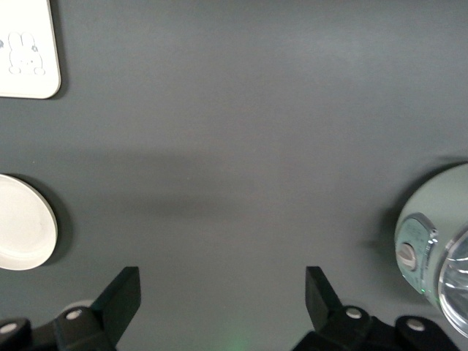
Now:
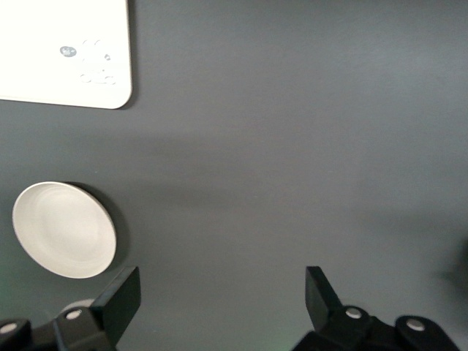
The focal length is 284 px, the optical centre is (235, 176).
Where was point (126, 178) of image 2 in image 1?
[62, 167]
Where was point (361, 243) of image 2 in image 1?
[291, 220]
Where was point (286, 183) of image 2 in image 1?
[215, 165]
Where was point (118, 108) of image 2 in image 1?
[50, 98]
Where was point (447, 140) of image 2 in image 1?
[355, 117]
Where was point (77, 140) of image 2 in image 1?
[11, 132]
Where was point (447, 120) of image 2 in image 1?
[352, 98]
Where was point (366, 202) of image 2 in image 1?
[291, 179]
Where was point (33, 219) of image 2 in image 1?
out of view
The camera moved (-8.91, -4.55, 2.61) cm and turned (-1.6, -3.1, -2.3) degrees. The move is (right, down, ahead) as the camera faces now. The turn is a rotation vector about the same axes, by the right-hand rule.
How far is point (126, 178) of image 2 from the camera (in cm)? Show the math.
In image 1: (62, 167)
Lens distortion: small
Without the rotation = (62, 167) rotated by (1.6, 3.1, 2.3) degrees = (83, 153)
Disparity in x = 83 - 126 = -43 px
Pixels from centre = 83 - 235 = -152 px
Depth = (focal length × move right - pixels from centre × move ahead) / disparity = (284 × (-8.91) - (-152) × 2.61) / (-43) = (-2530.44 - (-396.72)) / (-43) = -2133.72 / (-43) = 49.6 cm
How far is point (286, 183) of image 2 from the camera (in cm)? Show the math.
In image 1: (215, 165)
Lens distortion: small
Without the rotation = (215, 165) rotated by (1.6, 3.1, 2.3) degrees = (231, 157)
Disparity in x = 231 - 286 = -55 px
Pixels from centre = 231 - 235 = -4 px
Depth = (focal length × move right - pixels from centre × move ahead) / disparity = (284 × (-8.91) - (-4) × 2.61) / (-55) = (-2530.44 - (-10.44)) / (-55) = -2520 / (-55) = 45.8 cm
